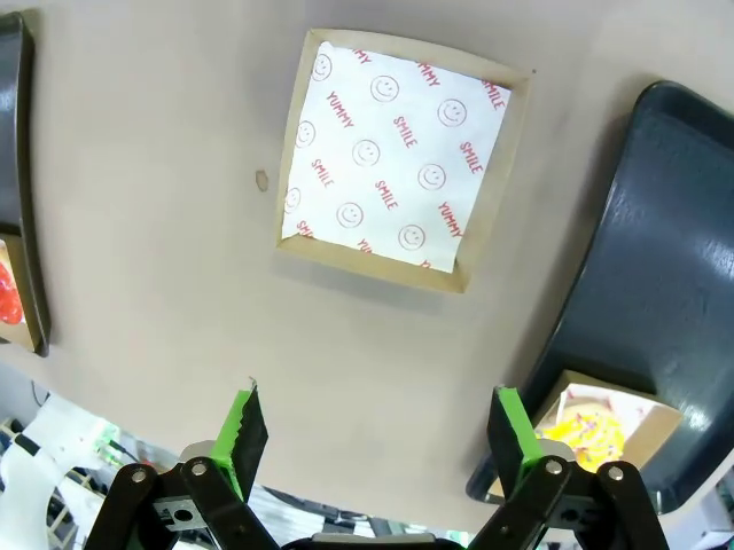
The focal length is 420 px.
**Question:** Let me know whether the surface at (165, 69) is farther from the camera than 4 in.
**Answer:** yes

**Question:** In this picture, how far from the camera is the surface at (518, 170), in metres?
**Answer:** Maybe 0.254 m.

